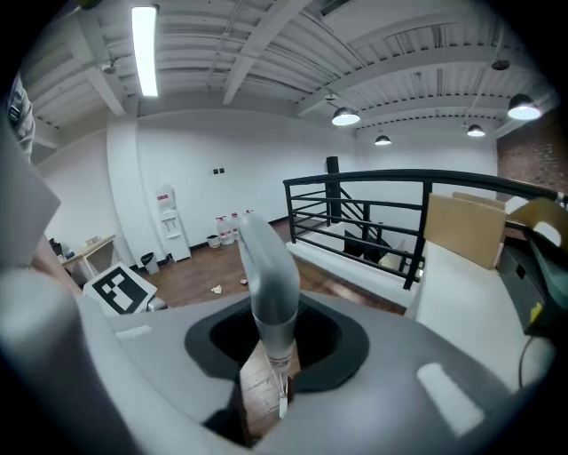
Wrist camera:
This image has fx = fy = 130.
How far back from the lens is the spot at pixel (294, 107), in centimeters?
Roughly 287.2 cm from the viewpoint.
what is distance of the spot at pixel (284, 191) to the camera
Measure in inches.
Approximately 128.9 in.
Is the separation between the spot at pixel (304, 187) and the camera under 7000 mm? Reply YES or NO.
YES
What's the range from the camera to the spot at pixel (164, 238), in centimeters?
Roughly 195.4 cm from the viewpoint.
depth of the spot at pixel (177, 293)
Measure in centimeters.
I'd say 120.6 cm.
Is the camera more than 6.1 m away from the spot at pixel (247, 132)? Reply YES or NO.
NO
